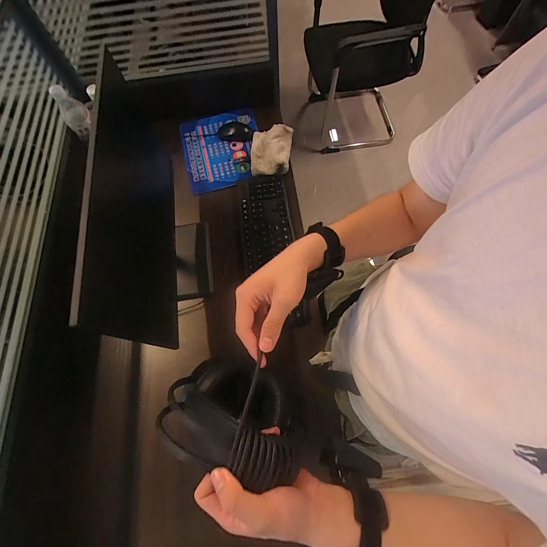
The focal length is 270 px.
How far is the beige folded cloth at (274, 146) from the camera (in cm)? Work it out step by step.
Endpoints: (273, 124), (273, 174)
Physical size: about 15.0 cm
Size in the image = 174 - 124 = 50 px
Distance from the camera = focal length * physical size / size in the image = 270 * 15.0 / 50 = 81.0 cm
